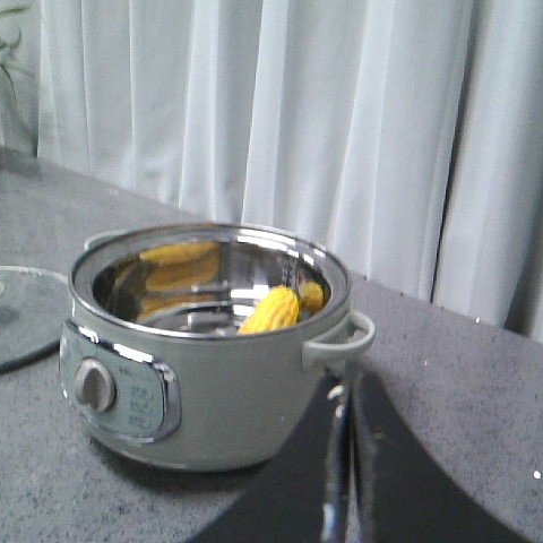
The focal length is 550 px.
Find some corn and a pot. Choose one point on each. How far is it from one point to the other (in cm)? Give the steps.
Corn: pixel (278, 310), depth ≈ 53.2 cm
Pot: pixel (178, 393), depth ≈ 39.6 cm
Gap across the image ≈ 7.1 cm
Depth gap = 53.2 - 39.6 = 13.6 cm
Total distance = √(gap across the image² + depth gap²) = √(7.1² + 13.6²) = 15.3 cm
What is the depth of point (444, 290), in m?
0.80
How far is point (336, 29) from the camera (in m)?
0.82
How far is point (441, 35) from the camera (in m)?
0.69
